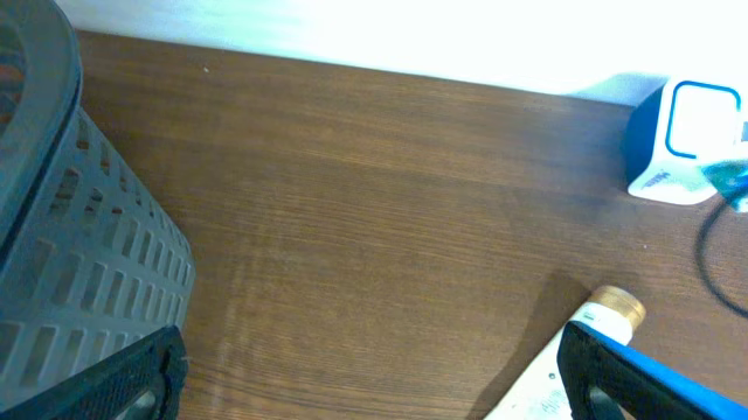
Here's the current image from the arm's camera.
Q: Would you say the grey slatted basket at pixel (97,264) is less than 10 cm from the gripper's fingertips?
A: no
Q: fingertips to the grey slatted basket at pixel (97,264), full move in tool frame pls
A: 16.3 cm to the left, 5.3 cm down, 11.4 cm forward
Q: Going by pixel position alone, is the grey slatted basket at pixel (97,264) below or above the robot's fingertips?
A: above
